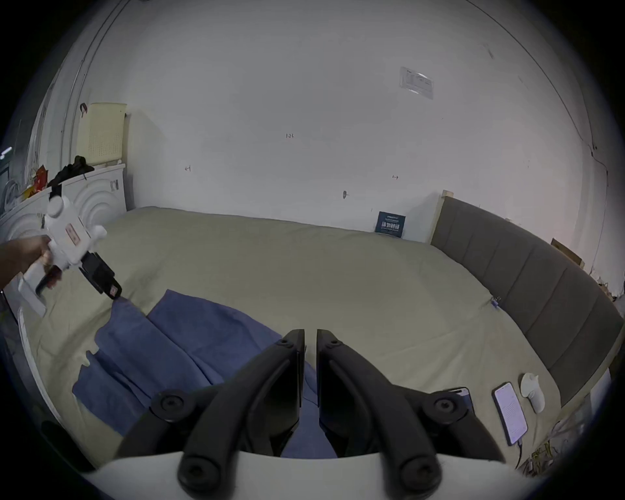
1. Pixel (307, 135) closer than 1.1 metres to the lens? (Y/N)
Y
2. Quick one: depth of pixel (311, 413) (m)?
It's 0.20 metres away.
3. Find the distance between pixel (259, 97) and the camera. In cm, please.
About 75 centimetres from the camera.
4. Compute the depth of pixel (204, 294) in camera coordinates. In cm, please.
Looks like 39 centimetres.
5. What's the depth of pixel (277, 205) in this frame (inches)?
I'd say 40 inches.
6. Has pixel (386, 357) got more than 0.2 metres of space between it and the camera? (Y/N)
Y
